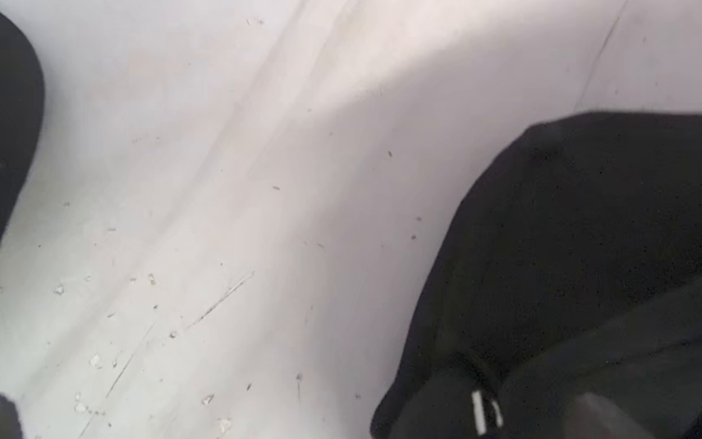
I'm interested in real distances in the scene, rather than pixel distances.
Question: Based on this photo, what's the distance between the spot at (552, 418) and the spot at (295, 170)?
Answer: ~13.1 cm

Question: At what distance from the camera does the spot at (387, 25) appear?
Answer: ~24.0 cm

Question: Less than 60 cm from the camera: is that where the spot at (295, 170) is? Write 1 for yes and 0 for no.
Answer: 1

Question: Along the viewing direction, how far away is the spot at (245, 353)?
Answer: ~22.7 cm

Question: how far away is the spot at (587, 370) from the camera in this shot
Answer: ~14.0 cm

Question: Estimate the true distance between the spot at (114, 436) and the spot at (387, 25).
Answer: ~19.1 cm

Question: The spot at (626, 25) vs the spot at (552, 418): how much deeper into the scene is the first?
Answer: ~11.4 cm

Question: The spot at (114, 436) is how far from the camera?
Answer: ~22.1 cm

